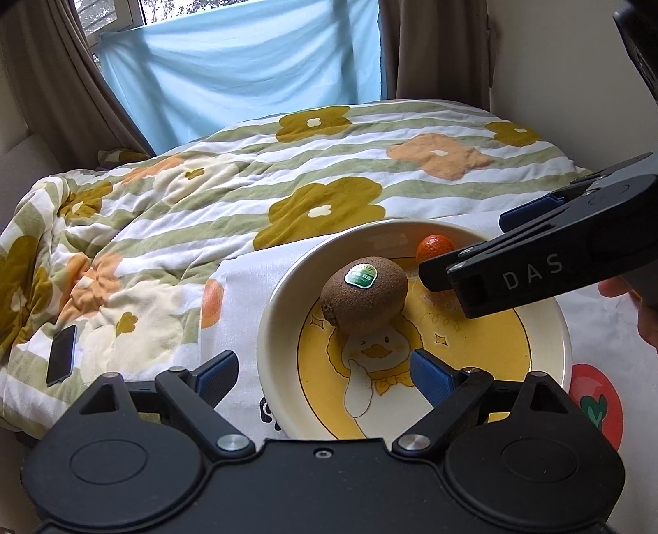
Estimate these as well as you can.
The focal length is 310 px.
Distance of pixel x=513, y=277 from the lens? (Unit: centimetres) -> 8.2 cm from the camera.
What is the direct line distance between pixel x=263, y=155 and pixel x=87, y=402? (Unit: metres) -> About 0.905 m apart.
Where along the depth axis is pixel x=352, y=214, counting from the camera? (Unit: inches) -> 22.9 in, roughly.
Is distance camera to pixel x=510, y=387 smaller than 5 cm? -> No
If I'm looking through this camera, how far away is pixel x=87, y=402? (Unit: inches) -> 2.7 in from the camera.
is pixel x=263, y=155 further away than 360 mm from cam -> Yes
